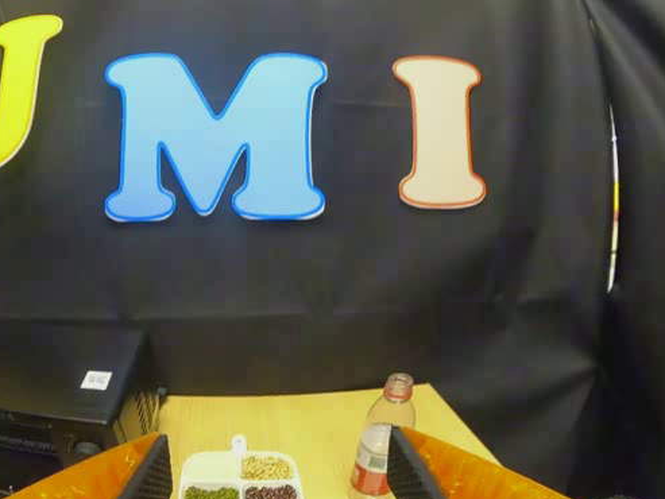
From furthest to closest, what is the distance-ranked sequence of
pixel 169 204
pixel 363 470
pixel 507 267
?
pixel 507 267
pixel 169 204
pixel 363 470

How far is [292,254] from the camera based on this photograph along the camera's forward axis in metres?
0.627

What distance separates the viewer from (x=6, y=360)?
0.418m

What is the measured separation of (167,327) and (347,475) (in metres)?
0.367

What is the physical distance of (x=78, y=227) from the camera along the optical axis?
54.5 centimetres

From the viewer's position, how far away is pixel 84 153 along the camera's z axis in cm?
52.5

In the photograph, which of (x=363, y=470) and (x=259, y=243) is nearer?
(x=363, y=470)

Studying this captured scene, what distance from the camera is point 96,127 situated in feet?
1.713

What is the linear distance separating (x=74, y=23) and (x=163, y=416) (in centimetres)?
73.9

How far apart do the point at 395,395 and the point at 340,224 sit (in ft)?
0.994

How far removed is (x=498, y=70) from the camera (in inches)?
24.71

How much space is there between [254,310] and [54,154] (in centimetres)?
40.4

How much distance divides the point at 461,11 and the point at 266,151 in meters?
0.438

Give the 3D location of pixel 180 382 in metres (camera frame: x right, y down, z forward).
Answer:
(-0.245, 0.249, 0.644)

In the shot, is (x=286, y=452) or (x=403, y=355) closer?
(x=286, y=452)

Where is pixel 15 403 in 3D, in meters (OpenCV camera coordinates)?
(-0.333, 0.190, 0.340)

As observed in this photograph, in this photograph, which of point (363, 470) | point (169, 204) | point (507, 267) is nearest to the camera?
point (363, 470)

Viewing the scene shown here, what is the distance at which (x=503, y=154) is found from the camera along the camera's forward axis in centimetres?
65.6

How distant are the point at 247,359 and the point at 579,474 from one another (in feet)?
2.749

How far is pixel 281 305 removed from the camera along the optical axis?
641 mm

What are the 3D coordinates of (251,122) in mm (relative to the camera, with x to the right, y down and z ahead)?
(-109, -203, 571)

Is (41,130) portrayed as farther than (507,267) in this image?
No

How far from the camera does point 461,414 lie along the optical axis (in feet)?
2.447
